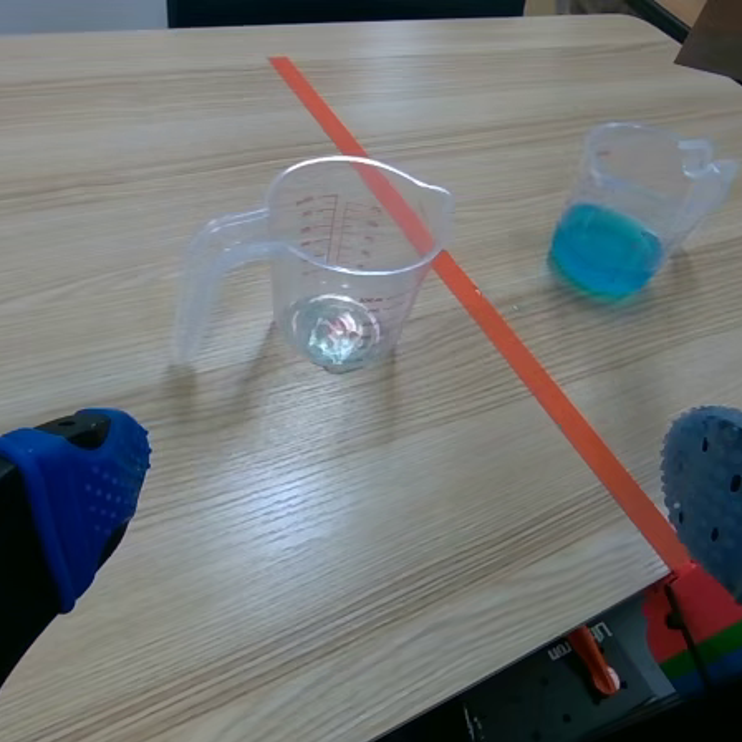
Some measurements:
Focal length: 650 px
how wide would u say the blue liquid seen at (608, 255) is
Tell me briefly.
Something like 72 millimeters.
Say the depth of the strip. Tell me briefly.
Roughly 378 millimeters.
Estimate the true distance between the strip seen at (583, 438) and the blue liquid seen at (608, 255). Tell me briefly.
Straight line: 137 millimeters.
